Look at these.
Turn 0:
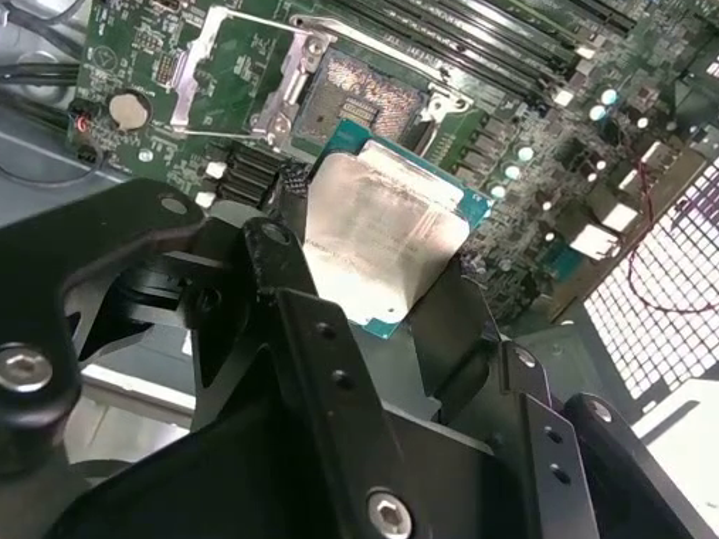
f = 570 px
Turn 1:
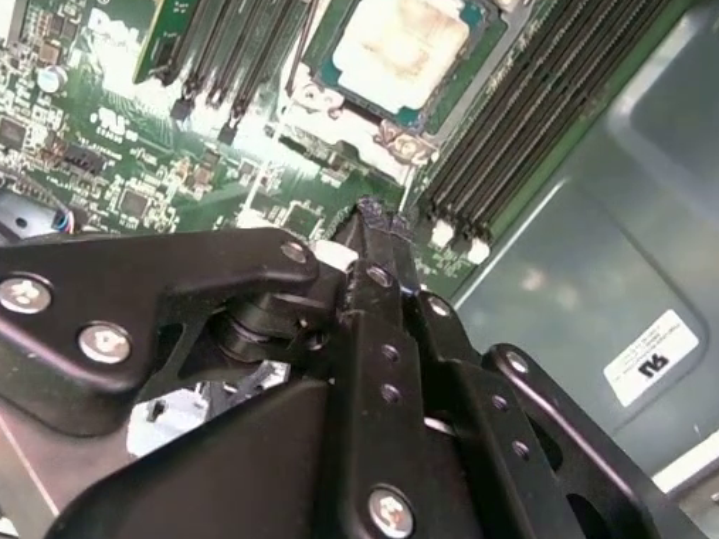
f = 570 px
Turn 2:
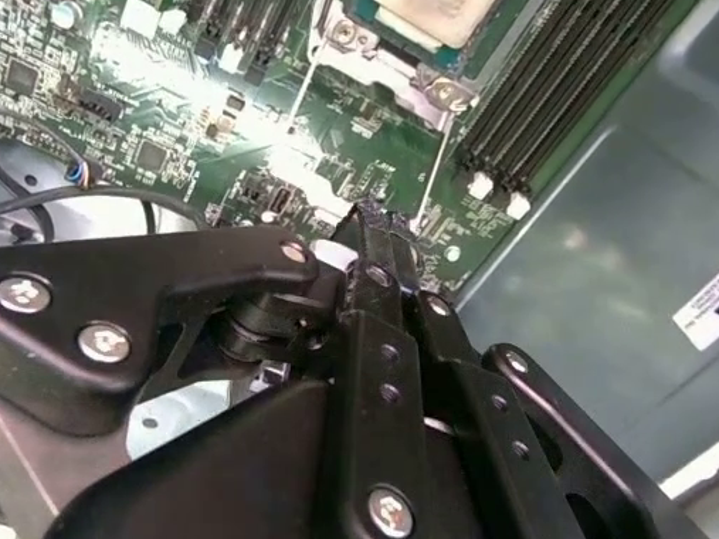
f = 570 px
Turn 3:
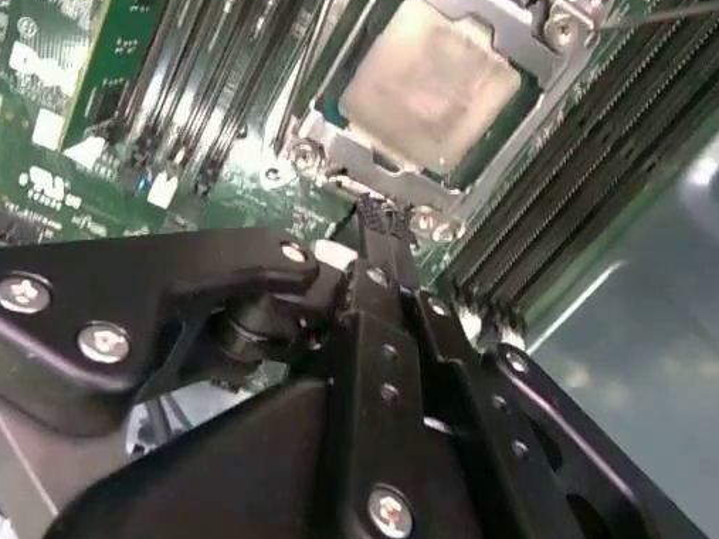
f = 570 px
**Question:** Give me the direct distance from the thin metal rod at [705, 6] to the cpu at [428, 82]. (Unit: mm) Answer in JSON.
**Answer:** {"answer_mm": 78}

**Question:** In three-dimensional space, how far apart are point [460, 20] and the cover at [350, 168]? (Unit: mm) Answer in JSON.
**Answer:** {"answer_mm": 53}

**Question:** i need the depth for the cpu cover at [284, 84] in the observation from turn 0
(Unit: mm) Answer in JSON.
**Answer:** {"answer_mm": 285}

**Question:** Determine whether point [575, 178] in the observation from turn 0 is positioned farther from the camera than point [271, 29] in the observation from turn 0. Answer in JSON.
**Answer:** {"answer": true}

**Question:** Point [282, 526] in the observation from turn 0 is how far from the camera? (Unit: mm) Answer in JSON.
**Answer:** {"answer_mm": 63}

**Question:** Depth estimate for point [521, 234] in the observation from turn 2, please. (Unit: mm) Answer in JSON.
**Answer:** {"answer_mm": 266}

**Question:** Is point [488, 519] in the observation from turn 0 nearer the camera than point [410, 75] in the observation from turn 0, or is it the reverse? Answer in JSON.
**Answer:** {"answer": "point [488, 519] in the observation from turn 0"}

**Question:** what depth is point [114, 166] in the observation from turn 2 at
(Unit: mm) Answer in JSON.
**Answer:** {"answer_mm": 245}

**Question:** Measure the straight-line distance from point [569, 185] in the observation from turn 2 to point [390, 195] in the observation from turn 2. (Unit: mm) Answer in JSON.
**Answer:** {"answer_mm": 78}

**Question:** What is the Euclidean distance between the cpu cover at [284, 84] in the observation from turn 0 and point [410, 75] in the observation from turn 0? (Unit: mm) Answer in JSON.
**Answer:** {"answer_mm": 65}

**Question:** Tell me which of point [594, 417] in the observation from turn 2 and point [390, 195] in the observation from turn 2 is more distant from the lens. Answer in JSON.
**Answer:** {"answer": "point [390, 195] in the observation from turn 2"}

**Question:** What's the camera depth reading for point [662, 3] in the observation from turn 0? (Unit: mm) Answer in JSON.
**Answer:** {"answer_mm": 275}

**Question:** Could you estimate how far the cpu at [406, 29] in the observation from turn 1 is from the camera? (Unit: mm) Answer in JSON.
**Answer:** {"answer_mm": 214}

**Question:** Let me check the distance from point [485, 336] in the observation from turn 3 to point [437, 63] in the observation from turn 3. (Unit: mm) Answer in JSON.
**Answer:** {"answer_mm": 97}

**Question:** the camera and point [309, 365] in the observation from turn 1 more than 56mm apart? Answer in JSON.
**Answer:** {"answer": true}

